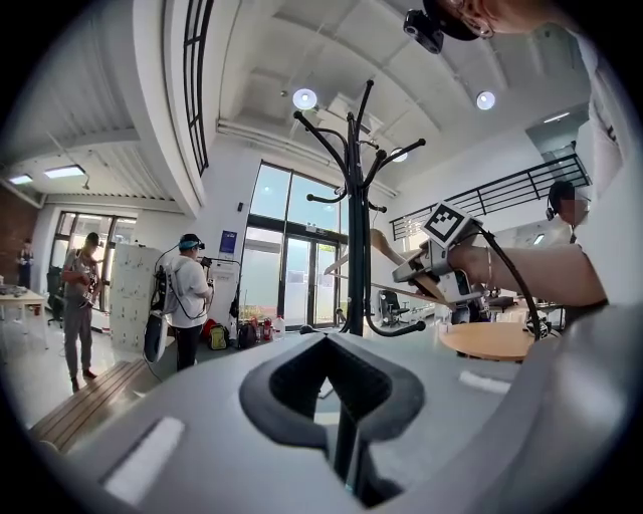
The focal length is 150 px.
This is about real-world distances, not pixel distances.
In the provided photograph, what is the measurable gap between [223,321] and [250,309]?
61.6 centimetres

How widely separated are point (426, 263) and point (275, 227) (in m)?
3.65

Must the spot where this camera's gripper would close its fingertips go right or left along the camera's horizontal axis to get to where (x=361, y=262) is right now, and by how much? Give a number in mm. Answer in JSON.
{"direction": "right", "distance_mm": 78}

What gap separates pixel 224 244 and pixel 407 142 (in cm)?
619.4

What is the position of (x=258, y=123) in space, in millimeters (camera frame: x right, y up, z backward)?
(-1786, 3687, -3204)

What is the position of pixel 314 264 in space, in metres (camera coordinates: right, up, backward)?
(-0.219, -0.206, -3.969)

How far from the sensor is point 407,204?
470.7cm

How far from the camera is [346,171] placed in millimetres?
349

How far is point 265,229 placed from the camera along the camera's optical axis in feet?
11.27

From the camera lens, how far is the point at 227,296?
2612 millimetres

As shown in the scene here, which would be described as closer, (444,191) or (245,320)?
(245,320)

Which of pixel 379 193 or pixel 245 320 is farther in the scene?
pixel 379 193

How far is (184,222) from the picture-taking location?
2.37 meters

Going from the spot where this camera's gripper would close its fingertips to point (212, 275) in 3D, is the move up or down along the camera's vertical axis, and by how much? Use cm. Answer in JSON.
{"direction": "down", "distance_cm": 31.0}

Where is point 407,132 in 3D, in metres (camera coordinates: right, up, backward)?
(2.682, 3.994, -3.649)

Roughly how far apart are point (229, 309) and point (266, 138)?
13.526ft

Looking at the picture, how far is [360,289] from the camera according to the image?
1.069 feet

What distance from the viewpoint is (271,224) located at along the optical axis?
3.51 meters

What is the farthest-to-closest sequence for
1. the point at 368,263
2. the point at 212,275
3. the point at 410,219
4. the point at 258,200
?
1. the point at 410,219
2. the point at 258,200
3. the point at 212,275
4. the point at 368,263

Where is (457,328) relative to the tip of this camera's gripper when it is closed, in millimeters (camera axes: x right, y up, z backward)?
(1168, -580, -884)

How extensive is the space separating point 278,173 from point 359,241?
4.39 m

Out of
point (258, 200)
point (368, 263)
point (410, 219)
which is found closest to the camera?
point (368, 263)

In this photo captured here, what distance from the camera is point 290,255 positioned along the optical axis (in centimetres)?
365.1

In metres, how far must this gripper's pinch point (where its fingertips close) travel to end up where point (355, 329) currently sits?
0.24

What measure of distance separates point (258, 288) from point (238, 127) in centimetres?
392.6

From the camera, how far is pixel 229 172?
2970 mm
